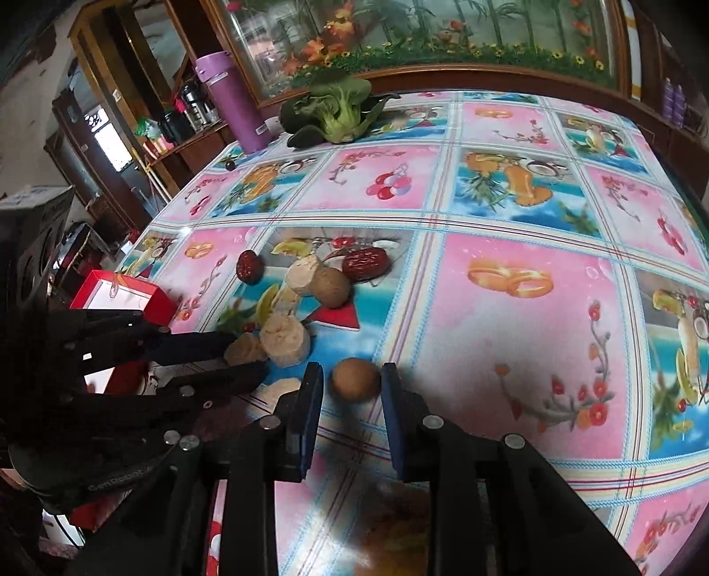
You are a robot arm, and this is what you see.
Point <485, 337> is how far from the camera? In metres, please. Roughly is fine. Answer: Approximately 0.12 m.
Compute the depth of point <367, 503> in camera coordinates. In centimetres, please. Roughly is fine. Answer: I'd say 9 cm.
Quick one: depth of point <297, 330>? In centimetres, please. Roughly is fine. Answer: Around 14 cm.
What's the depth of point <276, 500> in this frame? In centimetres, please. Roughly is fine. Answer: Roughly 10 cm from the viewpoint.
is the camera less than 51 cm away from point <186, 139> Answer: no
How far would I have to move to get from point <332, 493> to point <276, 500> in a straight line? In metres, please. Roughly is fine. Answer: ~0.03 m
